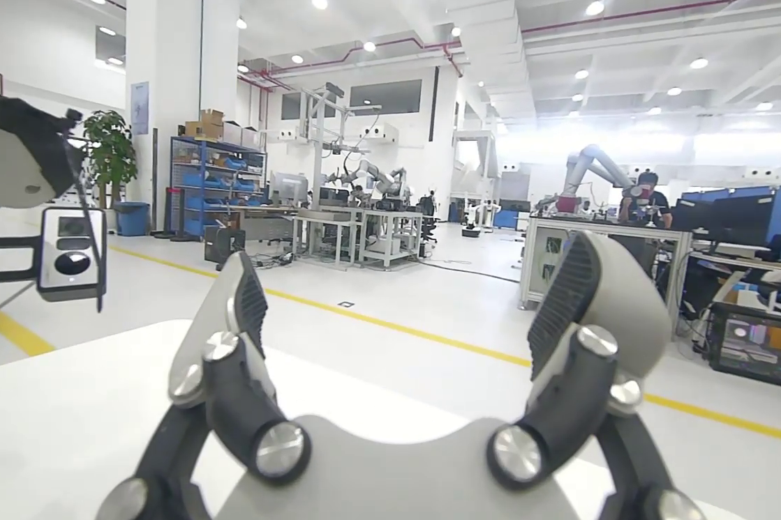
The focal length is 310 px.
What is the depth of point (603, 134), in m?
5.851
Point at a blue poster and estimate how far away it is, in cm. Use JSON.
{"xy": [137, 90], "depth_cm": 434.7}
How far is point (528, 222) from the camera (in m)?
3.097
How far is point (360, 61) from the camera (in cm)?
658.8
